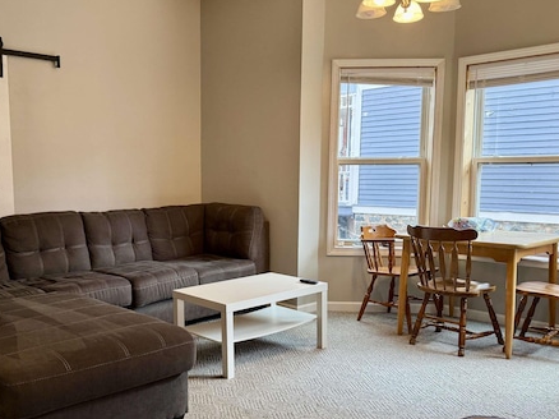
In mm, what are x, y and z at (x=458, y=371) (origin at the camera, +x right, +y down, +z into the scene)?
(1066, 968, 3415)

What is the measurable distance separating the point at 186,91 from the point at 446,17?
2.30 m

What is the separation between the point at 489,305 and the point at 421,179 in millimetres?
1321

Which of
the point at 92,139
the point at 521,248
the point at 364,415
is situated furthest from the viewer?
the point at 92,139

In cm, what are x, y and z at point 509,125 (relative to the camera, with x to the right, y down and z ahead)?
(177, -64, 456)

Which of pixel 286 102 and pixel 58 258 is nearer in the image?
pixel 58 258

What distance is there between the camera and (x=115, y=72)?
15.3ft

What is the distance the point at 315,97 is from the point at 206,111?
3.83 ft

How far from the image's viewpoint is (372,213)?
194 inches

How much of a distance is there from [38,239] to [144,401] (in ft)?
6.35

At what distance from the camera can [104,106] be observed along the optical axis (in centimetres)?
458

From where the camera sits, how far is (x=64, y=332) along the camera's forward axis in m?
2.33

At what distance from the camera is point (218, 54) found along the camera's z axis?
204 inches

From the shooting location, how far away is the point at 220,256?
472 cm

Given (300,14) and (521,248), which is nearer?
(521,248)

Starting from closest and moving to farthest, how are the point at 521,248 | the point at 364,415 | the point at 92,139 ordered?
1. the point at 364,415
2. the point at 521,248
3. the point at 92,139

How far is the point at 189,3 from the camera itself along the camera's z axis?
5.20 m

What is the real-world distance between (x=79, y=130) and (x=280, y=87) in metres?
1.68

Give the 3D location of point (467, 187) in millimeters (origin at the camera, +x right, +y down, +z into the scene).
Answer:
(1524, -176, 4745)

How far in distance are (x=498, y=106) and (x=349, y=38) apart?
129 centimetres

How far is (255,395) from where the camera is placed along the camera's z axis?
115 inches

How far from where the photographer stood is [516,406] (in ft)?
9.52

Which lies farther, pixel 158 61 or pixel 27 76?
pixel 158 61
